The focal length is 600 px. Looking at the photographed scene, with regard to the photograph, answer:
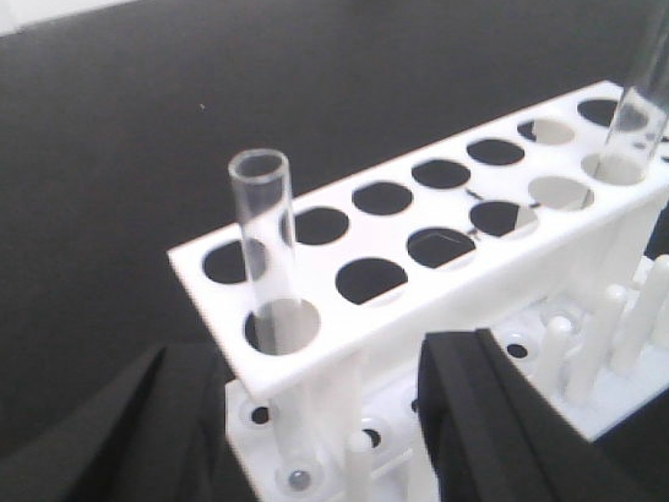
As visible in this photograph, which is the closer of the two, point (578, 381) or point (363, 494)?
point (363, 494)

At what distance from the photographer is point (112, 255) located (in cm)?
35.4

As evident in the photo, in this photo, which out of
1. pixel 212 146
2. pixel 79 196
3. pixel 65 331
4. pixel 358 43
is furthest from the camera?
pixel 358 43

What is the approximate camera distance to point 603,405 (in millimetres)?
269

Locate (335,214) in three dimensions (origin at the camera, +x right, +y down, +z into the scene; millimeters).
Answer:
(0, -14, 232)

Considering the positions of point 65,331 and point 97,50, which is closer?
point 65,331

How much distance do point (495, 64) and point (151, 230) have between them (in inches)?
13.02

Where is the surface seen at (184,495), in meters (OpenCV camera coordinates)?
(-0.020, 0.032, 0.082)

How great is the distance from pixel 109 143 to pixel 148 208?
0.094 meters

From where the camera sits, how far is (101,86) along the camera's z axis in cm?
51.7

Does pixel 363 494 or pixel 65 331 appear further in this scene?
pixel 65 331

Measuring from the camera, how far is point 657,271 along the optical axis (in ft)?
0.794

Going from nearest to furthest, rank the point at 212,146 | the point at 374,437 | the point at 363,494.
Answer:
the point at 363,494 → the point at 374,437 → the point at 212,146

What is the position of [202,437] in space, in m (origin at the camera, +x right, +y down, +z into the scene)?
(-0.021, 0.029, 0.096)

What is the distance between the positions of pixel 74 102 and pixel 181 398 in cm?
46.9

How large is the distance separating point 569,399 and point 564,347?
64mm

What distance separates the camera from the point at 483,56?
1.754 feet

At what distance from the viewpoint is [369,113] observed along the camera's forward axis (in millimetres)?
470

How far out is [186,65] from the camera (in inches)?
21.37

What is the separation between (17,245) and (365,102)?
27.4cm

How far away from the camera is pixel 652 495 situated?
0.244 m

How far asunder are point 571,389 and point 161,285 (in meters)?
0.212

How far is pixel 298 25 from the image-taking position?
603 millimetres
